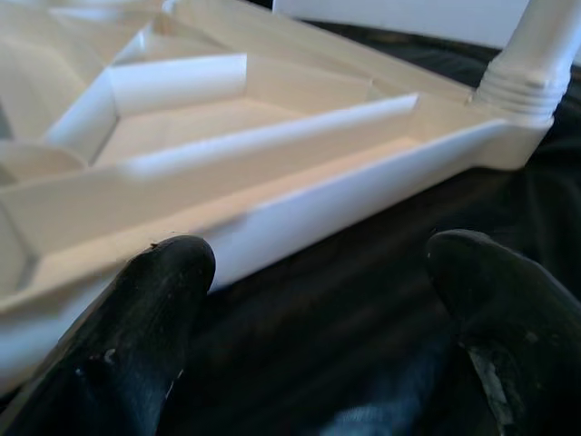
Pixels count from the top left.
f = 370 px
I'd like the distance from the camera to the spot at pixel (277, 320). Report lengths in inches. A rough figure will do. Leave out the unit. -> 5
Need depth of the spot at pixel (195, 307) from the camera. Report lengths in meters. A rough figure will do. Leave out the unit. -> 0.09
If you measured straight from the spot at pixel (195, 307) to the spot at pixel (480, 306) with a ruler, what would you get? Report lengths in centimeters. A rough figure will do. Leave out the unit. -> 6
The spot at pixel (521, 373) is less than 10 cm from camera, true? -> yes
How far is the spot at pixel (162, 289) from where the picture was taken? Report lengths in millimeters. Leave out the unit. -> 70
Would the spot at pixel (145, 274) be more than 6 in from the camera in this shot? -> no
